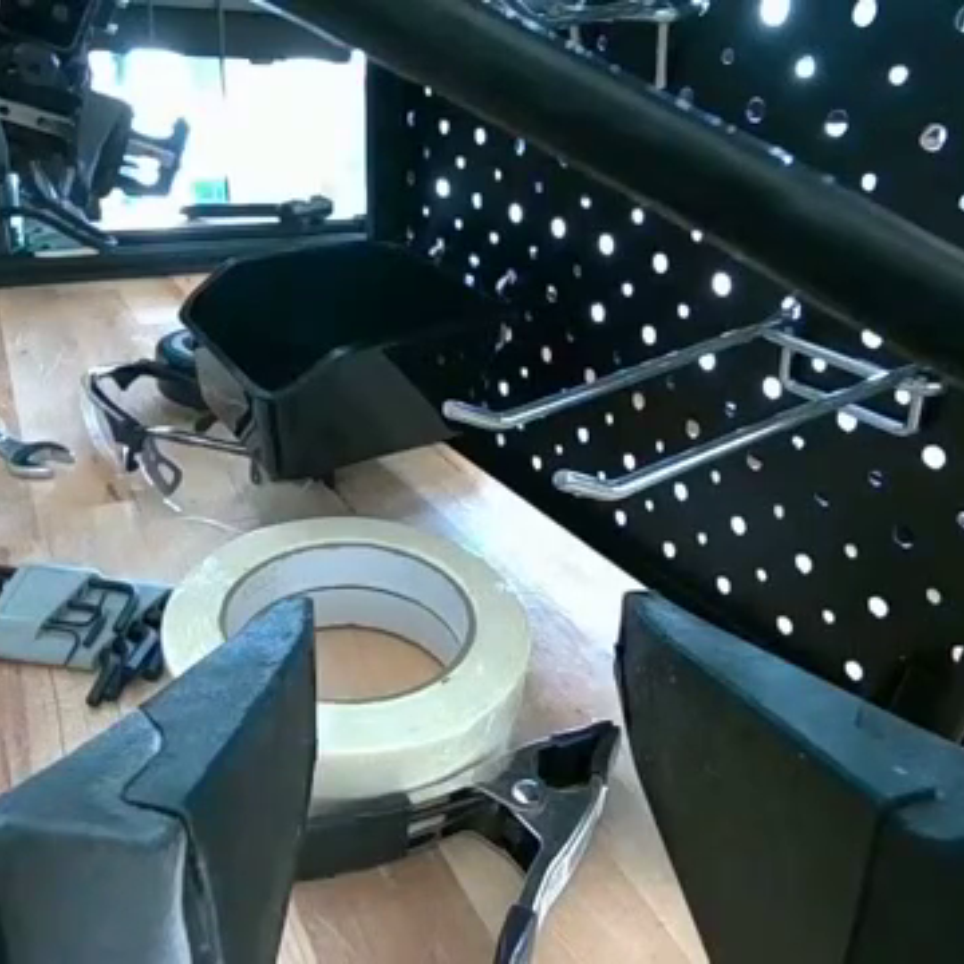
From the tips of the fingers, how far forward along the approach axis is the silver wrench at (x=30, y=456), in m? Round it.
Still 0.30 m.
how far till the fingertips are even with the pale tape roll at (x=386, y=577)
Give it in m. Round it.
0.18 m along the approach axis.
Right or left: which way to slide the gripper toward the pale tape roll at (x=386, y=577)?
Left, that's it.
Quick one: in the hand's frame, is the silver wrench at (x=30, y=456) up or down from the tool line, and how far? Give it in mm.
It's 79 mm down.
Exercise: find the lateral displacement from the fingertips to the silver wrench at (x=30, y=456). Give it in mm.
About 189 mm left.
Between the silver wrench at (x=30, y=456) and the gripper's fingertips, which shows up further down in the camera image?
In the camera image, the gripper's fingertips appear further down.
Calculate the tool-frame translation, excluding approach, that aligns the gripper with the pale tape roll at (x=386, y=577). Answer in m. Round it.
Shift 0.01 m left and 0.08 m down.
